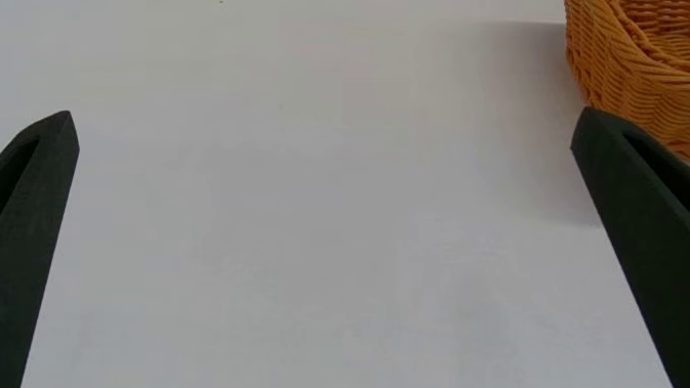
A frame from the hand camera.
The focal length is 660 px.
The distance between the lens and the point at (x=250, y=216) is 35.7 cm.
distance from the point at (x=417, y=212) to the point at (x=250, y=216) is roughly 9.3 cm
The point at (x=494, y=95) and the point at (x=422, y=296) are 17.9 cm apart.
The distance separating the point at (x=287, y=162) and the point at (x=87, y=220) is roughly 11.7 cm.
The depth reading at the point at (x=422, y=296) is 33.6 cm.
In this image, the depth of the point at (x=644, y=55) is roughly 35.0 cm.
